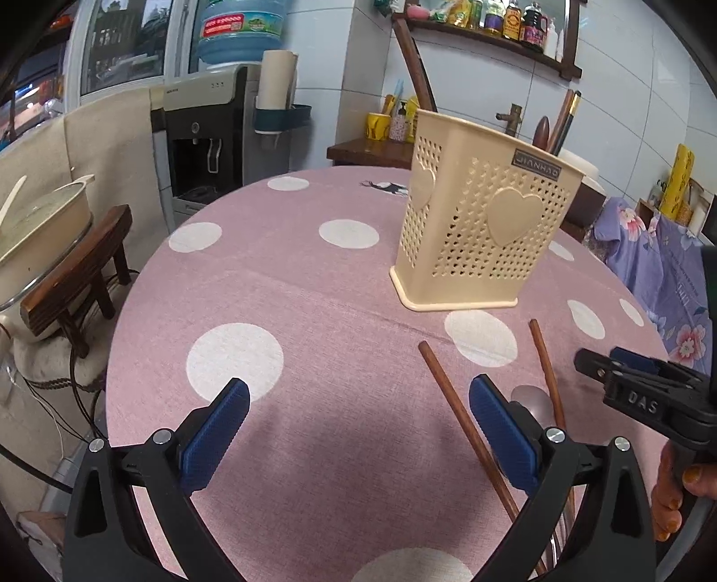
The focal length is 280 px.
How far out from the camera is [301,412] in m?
0.150

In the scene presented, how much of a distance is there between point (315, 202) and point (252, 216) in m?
0.094

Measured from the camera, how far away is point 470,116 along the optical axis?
855 mm

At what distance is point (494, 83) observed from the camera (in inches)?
28.46

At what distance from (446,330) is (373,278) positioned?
0.270ft

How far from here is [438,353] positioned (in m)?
0.197

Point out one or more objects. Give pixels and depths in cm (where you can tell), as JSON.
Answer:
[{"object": "metal spoon", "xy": [533, 399], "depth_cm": 16.9}, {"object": "wooden stool", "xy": [76, 269]}, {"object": "water dispenser", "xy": [202, 130]}, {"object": "cream perforated utensil holder", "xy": [484, 233], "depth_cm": 18.3}]

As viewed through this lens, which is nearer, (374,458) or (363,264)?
(374,458)

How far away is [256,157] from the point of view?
0.663 m

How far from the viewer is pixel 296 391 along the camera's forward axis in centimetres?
16.0

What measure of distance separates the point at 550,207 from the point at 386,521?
242 mm

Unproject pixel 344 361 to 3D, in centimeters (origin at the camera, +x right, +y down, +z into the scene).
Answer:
(-1.0, 4.1, 18.2)

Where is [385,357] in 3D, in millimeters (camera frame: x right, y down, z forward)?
(18, 40, 188)

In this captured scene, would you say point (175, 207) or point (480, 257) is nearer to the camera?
point (480, 257)

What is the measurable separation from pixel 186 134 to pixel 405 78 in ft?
2.789

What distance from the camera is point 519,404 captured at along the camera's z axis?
3.17 inches

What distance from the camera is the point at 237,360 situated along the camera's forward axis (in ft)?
0.554

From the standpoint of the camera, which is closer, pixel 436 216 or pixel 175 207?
pixel 436 216
